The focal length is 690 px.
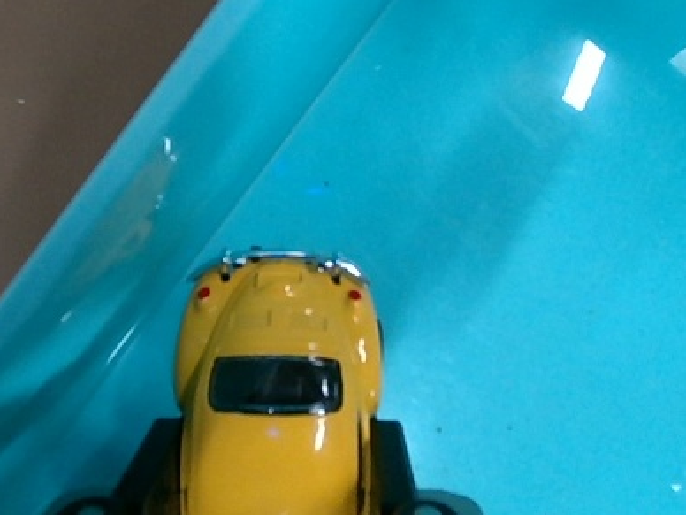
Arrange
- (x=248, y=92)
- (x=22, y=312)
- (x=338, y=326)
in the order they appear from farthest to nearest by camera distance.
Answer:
(x=338, y=326) → (x=248, y=92) → (x=22, y=312)

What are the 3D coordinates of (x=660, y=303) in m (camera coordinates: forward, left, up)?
(0.193, -0.088, -0.013)

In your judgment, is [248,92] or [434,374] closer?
[248,92]

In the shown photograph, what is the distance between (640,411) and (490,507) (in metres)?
0.050

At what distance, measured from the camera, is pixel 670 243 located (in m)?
0.190

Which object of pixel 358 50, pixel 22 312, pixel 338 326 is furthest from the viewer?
pixel 358 50

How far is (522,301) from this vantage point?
0.192 meters

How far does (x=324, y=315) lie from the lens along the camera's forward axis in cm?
14.9

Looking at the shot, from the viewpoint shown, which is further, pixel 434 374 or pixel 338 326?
pixel 434 374

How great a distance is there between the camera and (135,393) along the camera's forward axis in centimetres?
19.3

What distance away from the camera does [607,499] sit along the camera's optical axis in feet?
0.656

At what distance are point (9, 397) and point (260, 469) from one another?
4.9cm

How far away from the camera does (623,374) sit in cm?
19.5

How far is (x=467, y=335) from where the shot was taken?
0.192 m

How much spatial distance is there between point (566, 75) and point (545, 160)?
2.4cm

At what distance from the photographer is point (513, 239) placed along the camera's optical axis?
189 millimetres

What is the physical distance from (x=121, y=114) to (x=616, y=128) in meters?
0.135

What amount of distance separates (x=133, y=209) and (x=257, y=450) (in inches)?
2.10

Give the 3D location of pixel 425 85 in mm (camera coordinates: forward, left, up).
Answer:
(183, -22, 47)

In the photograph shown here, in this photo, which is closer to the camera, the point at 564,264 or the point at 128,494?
the point at 128,494

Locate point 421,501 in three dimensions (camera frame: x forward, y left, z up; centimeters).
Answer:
(12.2, -1.4, -4.2)

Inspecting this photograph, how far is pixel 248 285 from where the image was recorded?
0.494ft
